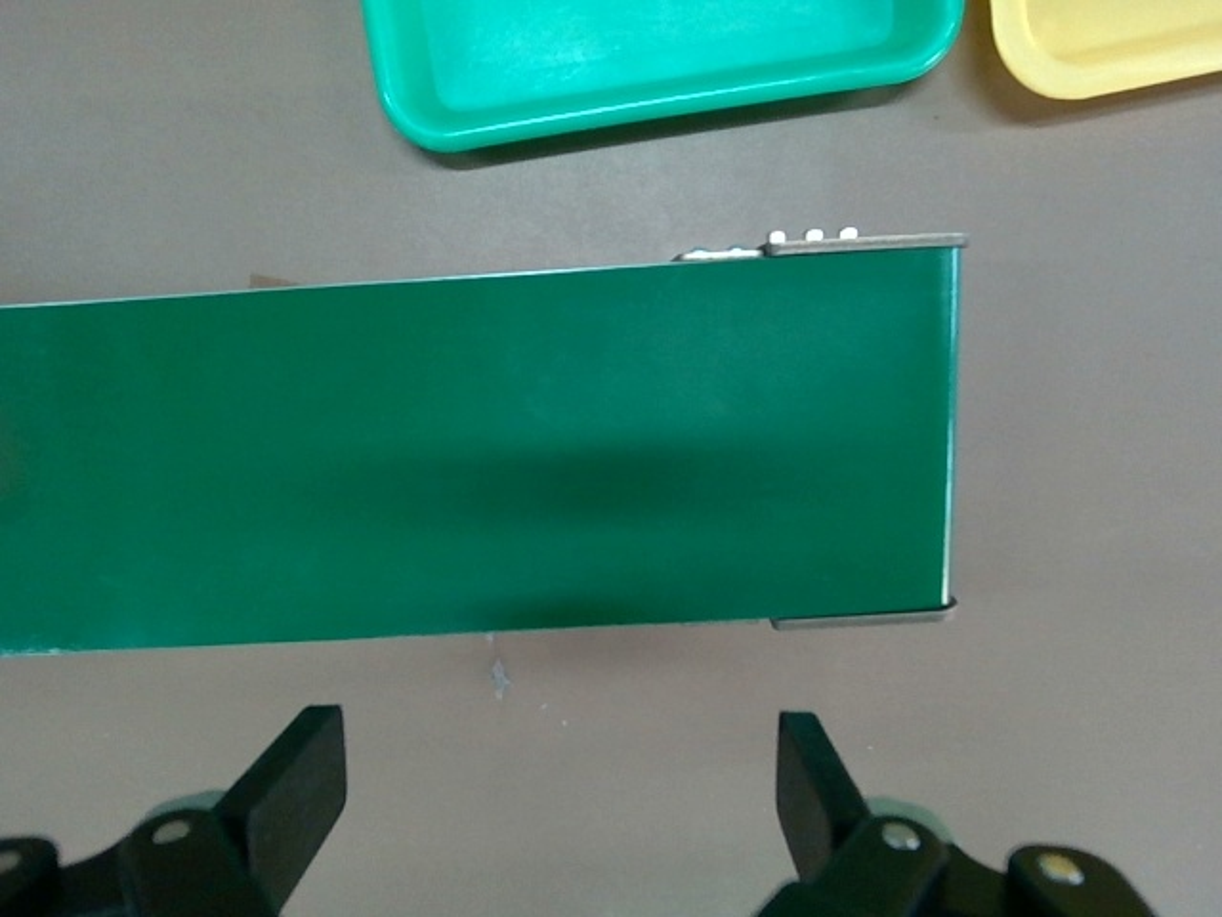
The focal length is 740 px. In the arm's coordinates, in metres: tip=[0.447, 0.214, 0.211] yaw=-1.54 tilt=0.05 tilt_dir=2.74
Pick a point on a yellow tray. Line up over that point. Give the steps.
Yellow tray: at (1127, 46)
Going straight down, the gripper lands at: (593, 548)
Offset right in the picture ~ 0.236 m
Offset up in the picture ~ 0.210 m
Picture right, in the arm's axes = (cos(yaw), sin(yaw)) = (cos(-1.54), sin(-1.54)) = (0.031, -1.000)
Picture up, in the arm's axes = (-sin(yaw), cos(yaw)) = (1.000, 0.031)
Move = offset right * picture right + offset up * picture up = 0.236 * (0.031, -1.000) + 0.210 * (1.000, 0.031) = (0.217, -0.229) m
Goal = tip + move = (0.447, 0.214) + (0.217, -0.229) = (0.664, -0.015) m
Distance to move = sqrt(0.217**2 + (-0.229)**2) = 0.315 m
Lined up before moving (within 0.02 m)? 0.315 >= 0.02, so no
